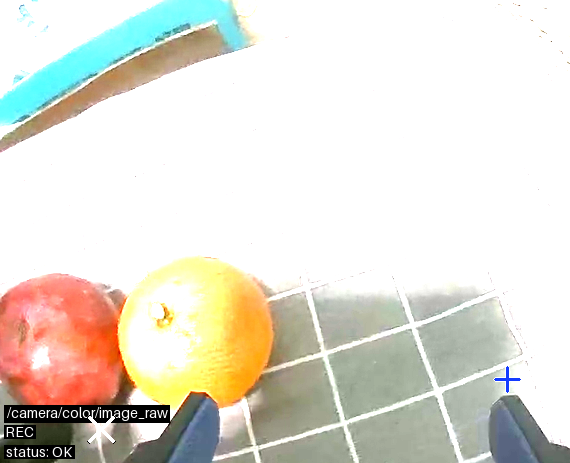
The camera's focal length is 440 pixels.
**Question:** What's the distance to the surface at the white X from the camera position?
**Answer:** 7.6 inches

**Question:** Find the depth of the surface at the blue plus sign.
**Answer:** 6.1 inches

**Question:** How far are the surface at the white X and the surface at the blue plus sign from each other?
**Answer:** 7.6 inches

